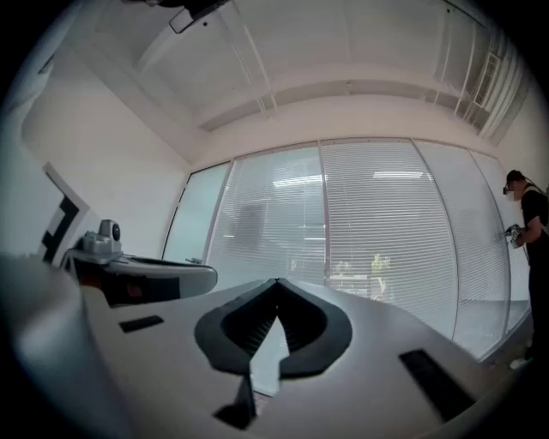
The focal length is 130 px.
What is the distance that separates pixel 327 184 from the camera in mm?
1089

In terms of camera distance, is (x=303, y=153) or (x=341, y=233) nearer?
(x=341, y=233)

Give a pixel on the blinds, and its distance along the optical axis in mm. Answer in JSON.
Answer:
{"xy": [361, 223], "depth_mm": 879}

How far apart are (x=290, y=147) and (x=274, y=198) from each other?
2.310ft

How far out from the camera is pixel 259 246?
1.091 metres

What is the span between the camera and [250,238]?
114.5cm

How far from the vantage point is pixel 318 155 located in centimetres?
124.2

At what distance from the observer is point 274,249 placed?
3.394 feet

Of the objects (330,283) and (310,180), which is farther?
(310,180)

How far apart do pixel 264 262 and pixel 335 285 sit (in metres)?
0.566

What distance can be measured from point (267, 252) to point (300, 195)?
22.49 inches

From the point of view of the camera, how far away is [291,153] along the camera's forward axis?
1.380 metres

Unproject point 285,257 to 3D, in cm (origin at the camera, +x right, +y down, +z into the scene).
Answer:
(7.5, 31.4, 98.5)

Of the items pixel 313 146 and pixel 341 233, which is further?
pixel 313 146

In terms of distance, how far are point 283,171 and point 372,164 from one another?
89.2 cm

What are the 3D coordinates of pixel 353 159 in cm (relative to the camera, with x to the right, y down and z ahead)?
(76.3, -56.3, 109.3)

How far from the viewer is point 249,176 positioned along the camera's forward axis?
145.6cm

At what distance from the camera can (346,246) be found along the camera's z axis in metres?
0.860
